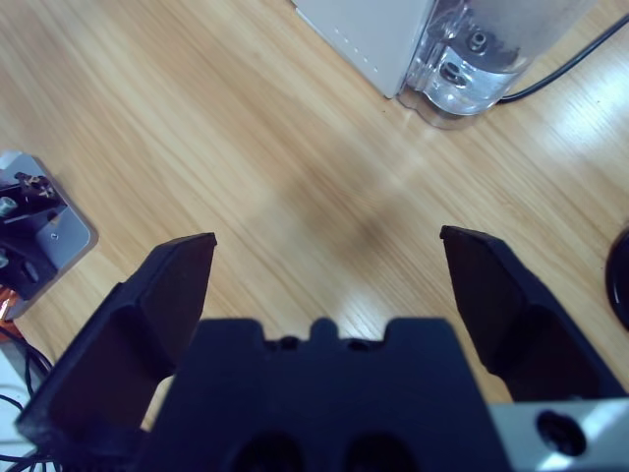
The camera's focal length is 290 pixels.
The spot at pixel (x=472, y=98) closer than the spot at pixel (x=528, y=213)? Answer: yes
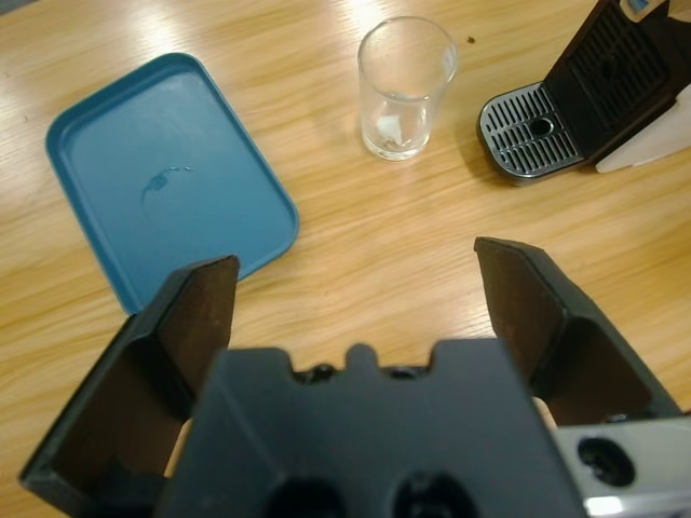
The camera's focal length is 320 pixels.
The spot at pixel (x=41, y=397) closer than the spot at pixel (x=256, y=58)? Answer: yes
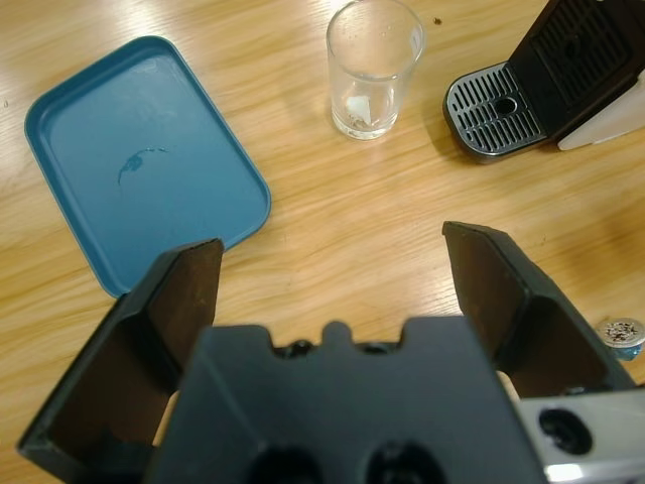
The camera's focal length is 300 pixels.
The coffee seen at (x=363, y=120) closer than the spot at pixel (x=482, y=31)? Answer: yes
